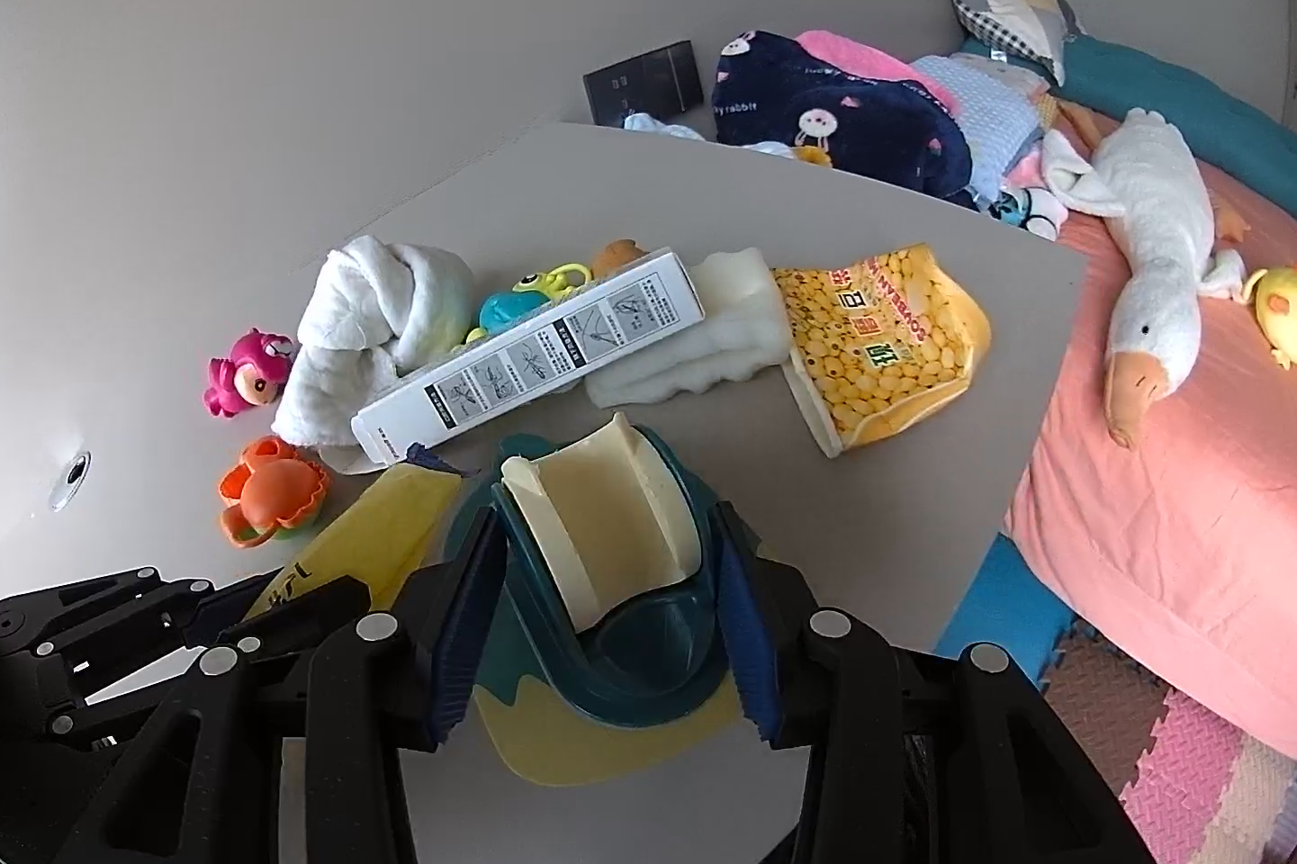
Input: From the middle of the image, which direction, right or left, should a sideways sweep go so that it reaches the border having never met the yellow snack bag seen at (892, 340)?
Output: left
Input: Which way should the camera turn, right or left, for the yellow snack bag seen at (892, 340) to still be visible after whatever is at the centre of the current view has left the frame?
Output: right
